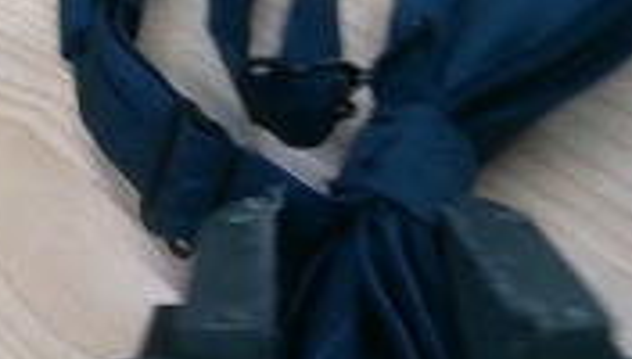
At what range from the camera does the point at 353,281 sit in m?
0.090

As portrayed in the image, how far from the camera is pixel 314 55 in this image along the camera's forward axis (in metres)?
0.124

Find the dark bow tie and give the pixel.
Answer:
(403, 156)

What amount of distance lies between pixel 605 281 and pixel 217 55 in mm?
74

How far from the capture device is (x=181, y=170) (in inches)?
3.98

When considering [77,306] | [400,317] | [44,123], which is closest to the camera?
[400,317]

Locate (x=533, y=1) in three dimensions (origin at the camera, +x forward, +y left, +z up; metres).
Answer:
(0.109, -0.030, 0.024)

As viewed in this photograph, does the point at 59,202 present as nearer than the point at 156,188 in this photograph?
No

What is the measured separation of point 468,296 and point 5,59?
0.110 metres

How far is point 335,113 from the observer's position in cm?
11.7

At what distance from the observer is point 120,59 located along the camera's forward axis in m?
0.109

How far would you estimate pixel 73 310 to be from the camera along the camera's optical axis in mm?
118

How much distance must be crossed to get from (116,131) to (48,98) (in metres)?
0.040

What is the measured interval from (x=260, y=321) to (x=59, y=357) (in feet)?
0.184

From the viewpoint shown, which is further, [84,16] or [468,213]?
[84,16]

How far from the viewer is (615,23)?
108mm

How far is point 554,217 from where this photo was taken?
119 millimetres

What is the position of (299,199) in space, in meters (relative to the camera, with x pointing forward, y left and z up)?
(0.096, 0.002, -0.003)
